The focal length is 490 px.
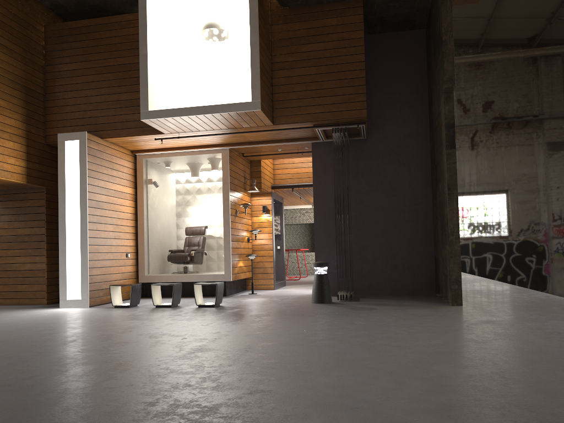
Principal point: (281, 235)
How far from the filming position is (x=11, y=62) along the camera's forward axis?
8.47 metres

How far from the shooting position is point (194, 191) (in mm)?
11786

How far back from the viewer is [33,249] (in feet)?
30.3

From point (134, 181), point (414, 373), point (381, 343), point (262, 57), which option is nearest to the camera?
point (414, 373)

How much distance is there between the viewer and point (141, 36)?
26.0 ft

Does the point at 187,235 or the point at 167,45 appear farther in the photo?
the point at 187,235

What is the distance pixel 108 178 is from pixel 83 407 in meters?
7.12

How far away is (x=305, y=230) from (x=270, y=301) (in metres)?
11.5

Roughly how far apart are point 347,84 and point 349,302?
365 cm

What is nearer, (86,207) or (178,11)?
(86,207)

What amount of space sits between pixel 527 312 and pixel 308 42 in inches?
216

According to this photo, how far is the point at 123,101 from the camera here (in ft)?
29.5

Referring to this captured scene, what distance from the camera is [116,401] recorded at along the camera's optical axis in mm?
2857

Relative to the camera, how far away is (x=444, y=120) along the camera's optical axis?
7.31 meters

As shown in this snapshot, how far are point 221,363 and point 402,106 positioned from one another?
23.5ft

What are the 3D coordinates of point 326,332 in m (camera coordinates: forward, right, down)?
(5.10, 0.47, 1.02)

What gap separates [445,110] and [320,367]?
516 cm

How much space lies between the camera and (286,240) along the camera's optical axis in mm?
20264

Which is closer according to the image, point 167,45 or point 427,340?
point 427,340

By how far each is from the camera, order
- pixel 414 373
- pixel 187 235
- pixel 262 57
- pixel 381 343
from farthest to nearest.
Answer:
pixel 187 235, pixel 262 57, pixel 381 343, pixel 414 373

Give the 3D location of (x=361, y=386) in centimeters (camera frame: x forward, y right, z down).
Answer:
(303, 49, 94)

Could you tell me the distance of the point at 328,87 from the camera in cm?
826

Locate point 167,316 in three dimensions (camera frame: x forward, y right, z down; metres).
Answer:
(6.91, -1.63, 1.14)
